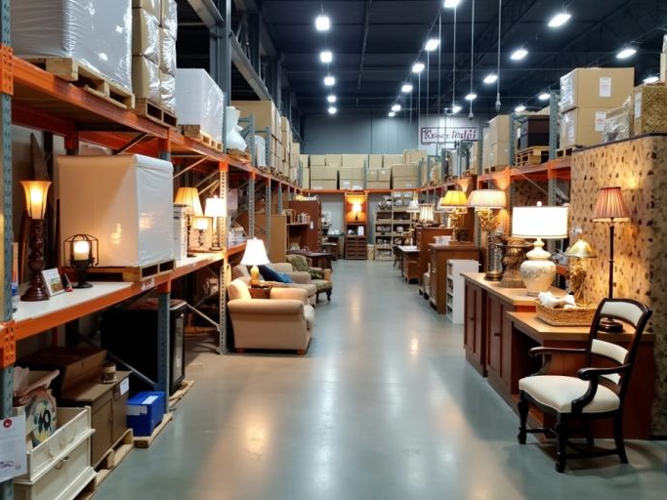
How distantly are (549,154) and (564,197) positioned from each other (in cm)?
57

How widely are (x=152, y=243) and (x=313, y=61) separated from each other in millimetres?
14455

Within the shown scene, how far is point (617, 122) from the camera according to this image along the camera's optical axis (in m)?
5.12

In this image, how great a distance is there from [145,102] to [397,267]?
1479 centimetres

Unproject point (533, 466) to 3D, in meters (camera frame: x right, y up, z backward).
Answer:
(1.29, -1.40, -4.06)

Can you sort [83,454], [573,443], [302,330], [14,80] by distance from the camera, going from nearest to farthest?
[14,80]
[83,454]
[573,443]
[302,330]

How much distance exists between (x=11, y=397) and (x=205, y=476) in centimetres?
160

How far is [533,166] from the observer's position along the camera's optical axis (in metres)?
7.46

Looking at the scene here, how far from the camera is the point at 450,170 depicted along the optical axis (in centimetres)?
1384

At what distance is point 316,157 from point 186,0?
13082 mm

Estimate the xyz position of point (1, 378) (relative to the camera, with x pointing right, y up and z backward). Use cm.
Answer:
(-137, -53, -244)

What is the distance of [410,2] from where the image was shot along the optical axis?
12.9 m

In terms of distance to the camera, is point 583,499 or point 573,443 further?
point 573,443

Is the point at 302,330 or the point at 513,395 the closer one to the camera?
the point at 513,395

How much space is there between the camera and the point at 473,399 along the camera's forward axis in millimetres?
5514

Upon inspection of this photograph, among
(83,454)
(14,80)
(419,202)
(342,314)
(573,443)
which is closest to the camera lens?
(14,80)

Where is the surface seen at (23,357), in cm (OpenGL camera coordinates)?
(-195, -68, -373)

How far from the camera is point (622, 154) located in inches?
188

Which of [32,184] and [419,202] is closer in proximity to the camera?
[32,184]

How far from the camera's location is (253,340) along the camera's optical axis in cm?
708

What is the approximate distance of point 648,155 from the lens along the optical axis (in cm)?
446

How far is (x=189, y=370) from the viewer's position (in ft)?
20.7

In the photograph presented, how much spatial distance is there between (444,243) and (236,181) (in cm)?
397
